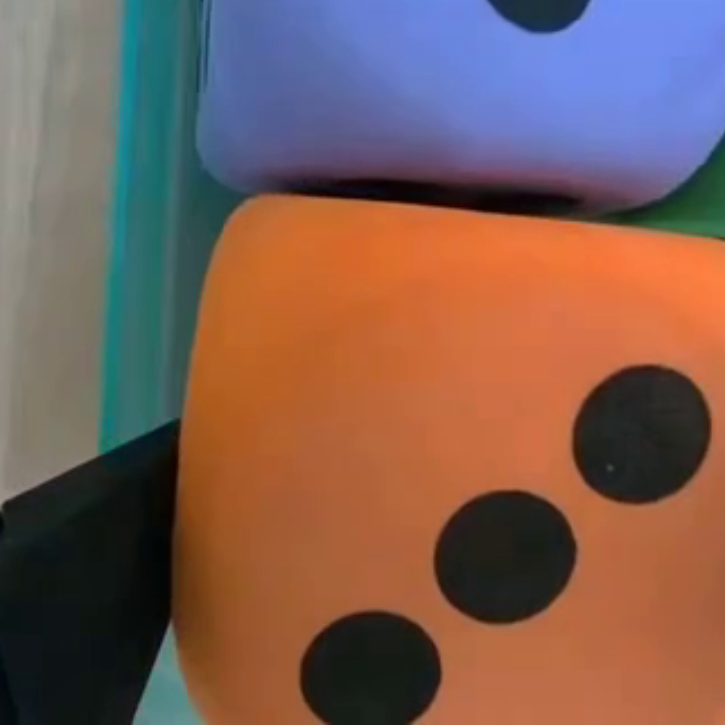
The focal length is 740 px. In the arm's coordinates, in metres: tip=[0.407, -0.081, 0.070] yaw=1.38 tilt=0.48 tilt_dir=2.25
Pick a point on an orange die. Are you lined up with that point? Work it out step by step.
Orange die: at (493, 473)
Going straight down, the gripper lands at: (479, 449)
Gap right in the picture ≈ -0.009 m
Gap up in the picture ≈ 0.001 m
Picture right, in the arm's axes = (cos(yaw), sin(yaw)) = (cos(1.38), sin(1.38)) = (0.190, 0.982)
Picture up, in the arm's axes = (-sin(yaw), cos(yaw)) = (-0.982, 0.190)
Move = gap right × picture right + gap up × picture up = -0.009 × (0.190, 0.982) + 0.001 × (-0.982, 0.190) = (-0.003, -0.009) m
Goal = tip + move = (0.407, -0.081) + (-0.003, -0.009) = (0.404, -0.090) m
Distance to move = √((-0.003)² + (-0.009)²) = 0.009 m
Lined up (within 0.02 m)? 0.009 < 0.02, so yes
